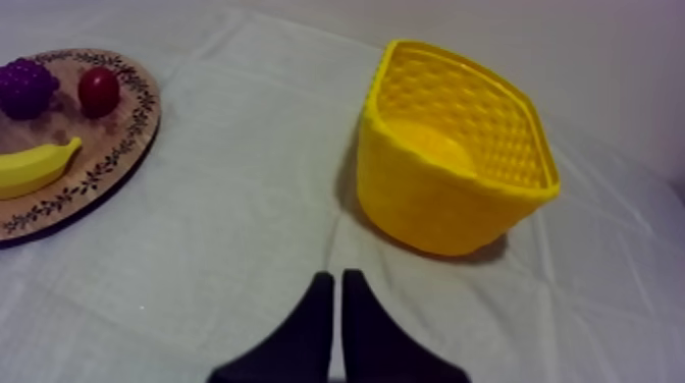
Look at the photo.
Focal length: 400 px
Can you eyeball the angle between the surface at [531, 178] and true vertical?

10°

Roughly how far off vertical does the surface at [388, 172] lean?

10°

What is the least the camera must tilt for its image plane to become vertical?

45°

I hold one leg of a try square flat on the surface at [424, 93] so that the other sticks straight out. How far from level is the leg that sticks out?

5°

